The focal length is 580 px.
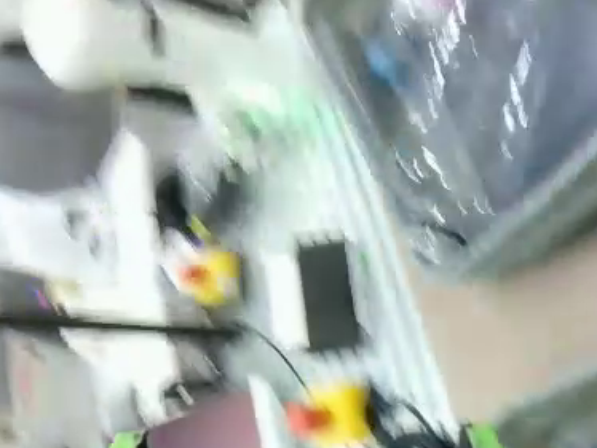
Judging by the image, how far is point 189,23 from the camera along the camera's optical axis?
80.0cm

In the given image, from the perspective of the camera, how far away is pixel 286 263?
73.9 centimetres

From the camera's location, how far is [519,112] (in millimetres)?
400

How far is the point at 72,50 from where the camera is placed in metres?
0.67

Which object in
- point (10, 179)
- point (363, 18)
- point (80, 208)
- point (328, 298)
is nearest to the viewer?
point (363, 18)

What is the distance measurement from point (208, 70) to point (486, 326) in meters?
0.58

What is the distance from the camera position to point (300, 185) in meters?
0.84

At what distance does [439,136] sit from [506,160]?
0.07m

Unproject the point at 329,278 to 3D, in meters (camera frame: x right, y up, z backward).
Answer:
(0.039, -0.067, -0.710)

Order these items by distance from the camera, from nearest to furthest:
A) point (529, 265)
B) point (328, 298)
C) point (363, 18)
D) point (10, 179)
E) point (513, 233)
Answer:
point (513, 233) → point (529, 265) → point (363, 18) → point (328, 298) → point (10, 179)

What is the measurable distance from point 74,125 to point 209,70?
306.3cm

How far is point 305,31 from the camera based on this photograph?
480 millimetres

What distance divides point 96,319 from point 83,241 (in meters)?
0.55

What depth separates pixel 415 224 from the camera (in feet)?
1.23

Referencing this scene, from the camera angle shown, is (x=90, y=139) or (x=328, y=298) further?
(x=90, y=139)

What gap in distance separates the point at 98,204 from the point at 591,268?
103.7 centimetres

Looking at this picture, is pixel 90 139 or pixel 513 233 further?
pixel 90 139

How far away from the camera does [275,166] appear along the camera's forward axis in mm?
893

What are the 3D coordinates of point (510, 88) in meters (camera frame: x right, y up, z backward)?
(0.159, 0.105, -0.409)

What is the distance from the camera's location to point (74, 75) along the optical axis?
68.4 centimetres

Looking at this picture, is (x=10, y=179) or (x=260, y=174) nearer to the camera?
(x=260, y=174)

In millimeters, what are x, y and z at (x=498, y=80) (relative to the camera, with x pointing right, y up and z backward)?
(153, 113, -417)

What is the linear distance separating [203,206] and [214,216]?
0.091 ft
